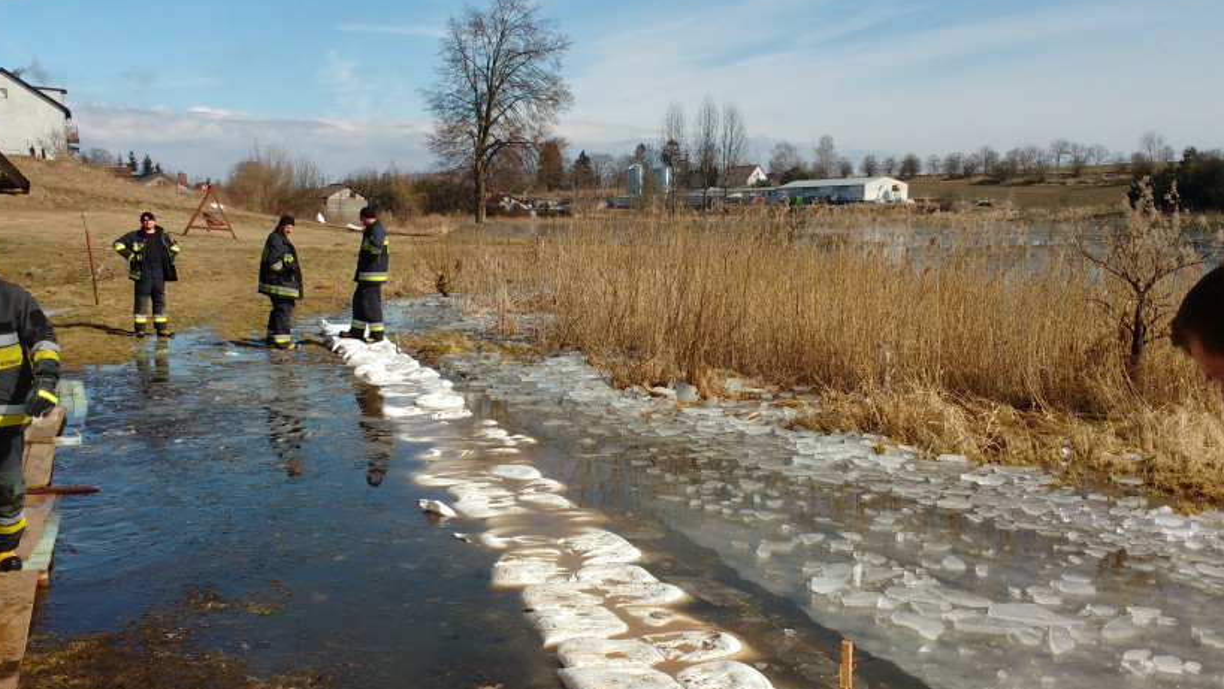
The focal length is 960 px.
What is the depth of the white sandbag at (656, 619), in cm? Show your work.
Opposite edges: (621, 608), (702, 626)
Real span ≈ 37.6 cm
Apparent span = √((702 − 621)² + (626 − 608)²) = 83 px
Depth = focal length × real span / apparent span = 960 × 37.6 / 83 = 434.9 cm
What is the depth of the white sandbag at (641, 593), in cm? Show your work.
Opposite edges: (605, 594), (687, 594)
Real span ≈ 39.9 cm
Apparent span = 687 − 605 = 82 px
Depth = focal length × real span / apparent span = 960 × 39.9 / 82 = 467.1 cm
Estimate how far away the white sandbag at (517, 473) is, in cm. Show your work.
Opposite edges: (492, 472), (540, 472)
Real span ≈ 34.2 cm
Apparent span = 540 − 492 = 48 px
Depth = focal length × real span / apparent span = 960 × 34.2 / 48 = 684.0 cm
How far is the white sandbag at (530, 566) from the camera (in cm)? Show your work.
Opposite edges: (491, 582), (567, 567)
Real span ≈ 39.6 cm
Apparent span = √((567 − 491)² + (582 − 567)²) = 77 px
Depth = focal length × real span / apparent span = 960 × 39.6 / 77 = 493.7 cm
